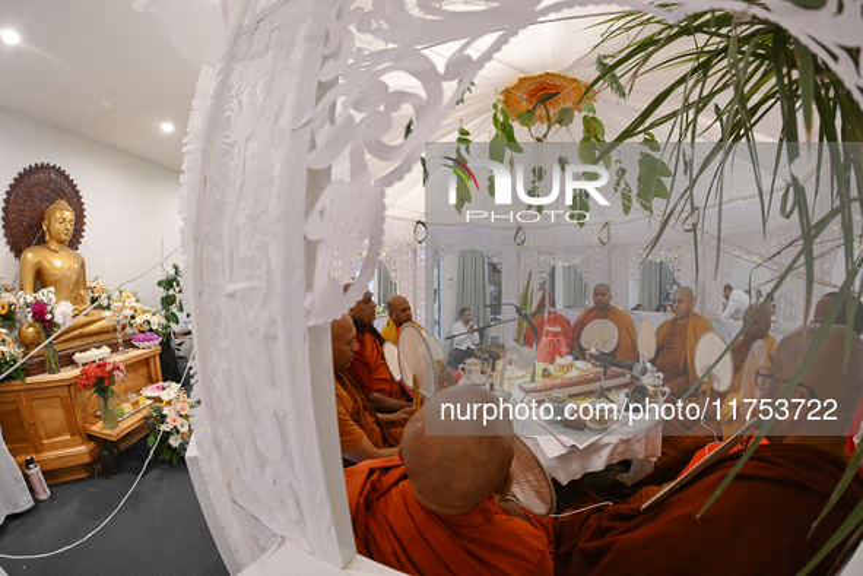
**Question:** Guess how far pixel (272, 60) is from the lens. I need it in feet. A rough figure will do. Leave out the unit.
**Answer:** 2

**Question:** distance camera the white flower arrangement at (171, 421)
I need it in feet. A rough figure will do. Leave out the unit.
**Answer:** 9

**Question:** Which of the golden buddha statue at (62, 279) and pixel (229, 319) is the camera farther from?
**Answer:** golden buddha statue at (62, 279)

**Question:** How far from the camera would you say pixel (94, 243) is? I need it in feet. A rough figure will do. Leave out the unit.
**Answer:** 12

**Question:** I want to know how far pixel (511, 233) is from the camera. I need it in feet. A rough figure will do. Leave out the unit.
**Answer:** 3

